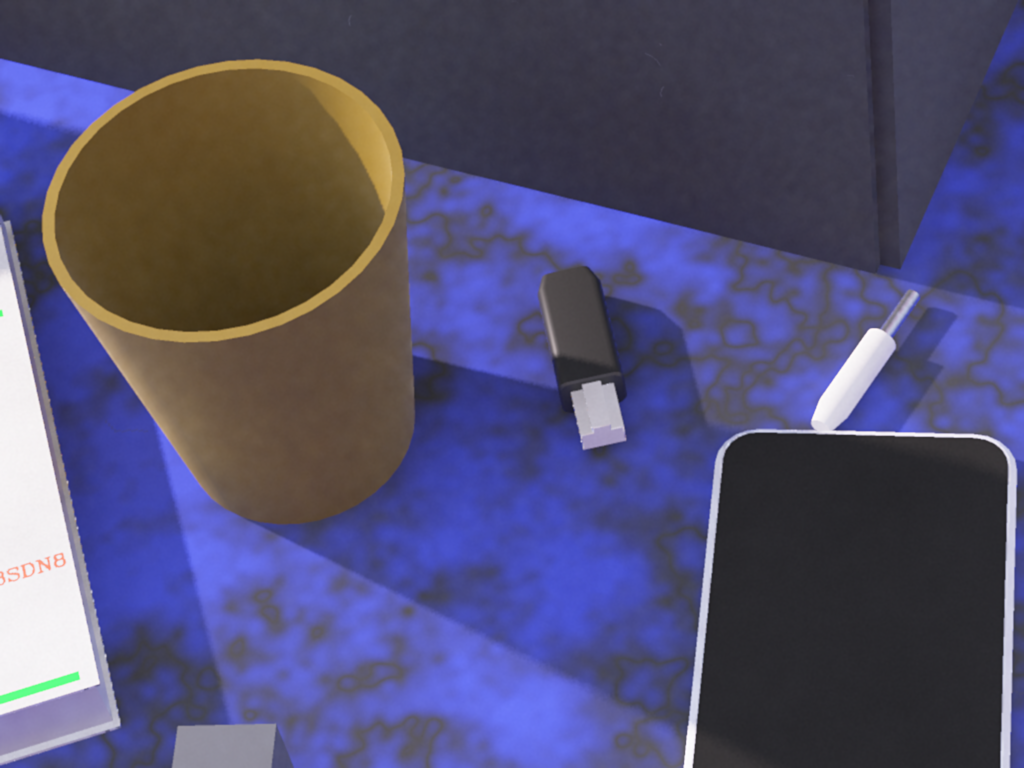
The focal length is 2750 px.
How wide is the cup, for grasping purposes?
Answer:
0.085 meters
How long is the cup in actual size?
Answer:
0.120 meters
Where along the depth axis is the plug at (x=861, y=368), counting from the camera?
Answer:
0.729 meters
